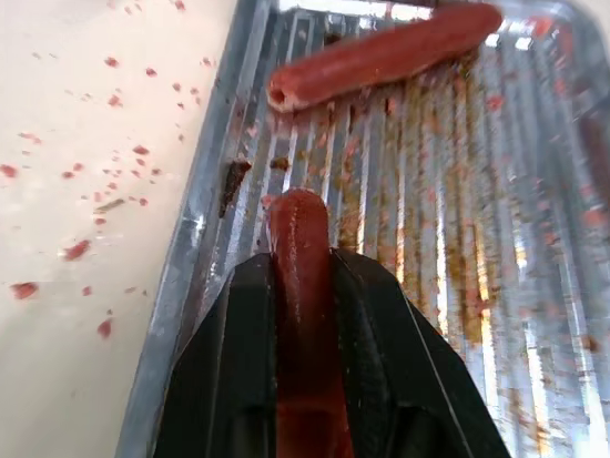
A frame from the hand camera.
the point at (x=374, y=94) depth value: 16.2 centimetres
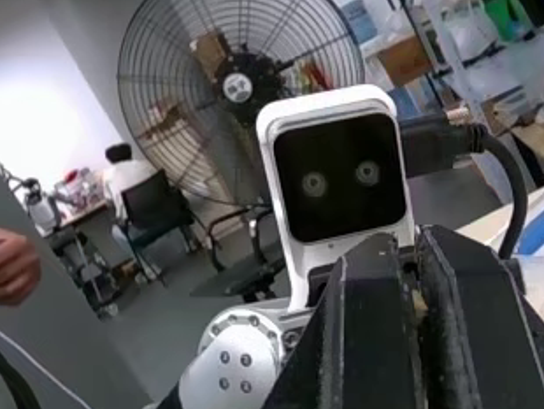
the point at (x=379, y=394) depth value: 6.2 centimetres
